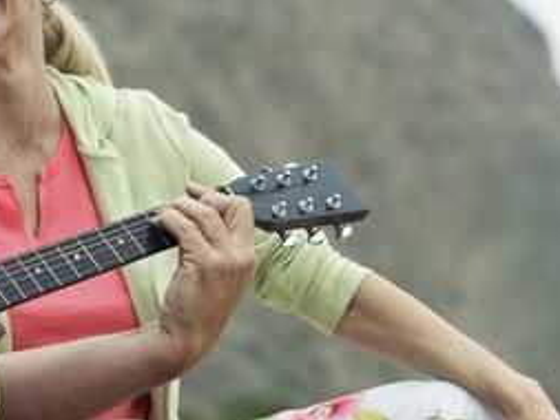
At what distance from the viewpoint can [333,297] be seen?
342cm

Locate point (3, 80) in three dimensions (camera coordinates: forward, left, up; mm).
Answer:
(3406, 461, 216)

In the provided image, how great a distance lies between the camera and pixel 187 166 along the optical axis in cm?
352

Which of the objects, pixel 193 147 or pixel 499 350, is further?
pixel 499 350

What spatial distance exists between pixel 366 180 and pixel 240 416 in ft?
39.8

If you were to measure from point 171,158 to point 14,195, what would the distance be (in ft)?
0.99

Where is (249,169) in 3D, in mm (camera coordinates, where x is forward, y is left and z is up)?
(24133, 365, 481)

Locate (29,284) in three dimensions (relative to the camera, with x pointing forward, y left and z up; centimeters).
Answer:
(281, 34, -10)

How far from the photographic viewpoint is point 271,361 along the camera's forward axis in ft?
72.6

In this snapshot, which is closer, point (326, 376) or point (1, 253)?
point (1, 253)

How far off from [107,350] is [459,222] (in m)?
23.3

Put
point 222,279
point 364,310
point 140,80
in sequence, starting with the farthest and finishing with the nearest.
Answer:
point 140,80 → point 364,310 → point 222,279

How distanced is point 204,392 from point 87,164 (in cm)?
1777

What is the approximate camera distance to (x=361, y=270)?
3.39 meters

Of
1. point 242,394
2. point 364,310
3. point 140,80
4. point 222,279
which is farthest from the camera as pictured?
point 140,80

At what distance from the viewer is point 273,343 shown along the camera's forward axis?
2250cm

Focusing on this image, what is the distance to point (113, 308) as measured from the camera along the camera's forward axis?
323cm

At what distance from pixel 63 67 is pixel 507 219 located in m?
23.0

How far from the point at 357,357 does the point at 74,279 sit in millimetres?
21396

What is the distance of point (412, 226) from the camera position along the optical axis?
26.0 m

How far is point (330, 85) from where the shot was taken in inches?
1048

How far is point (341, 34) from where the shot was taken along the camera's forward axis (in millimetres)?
27118

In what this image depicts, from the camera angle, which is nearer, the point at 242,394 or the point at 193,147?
the point at 193,147
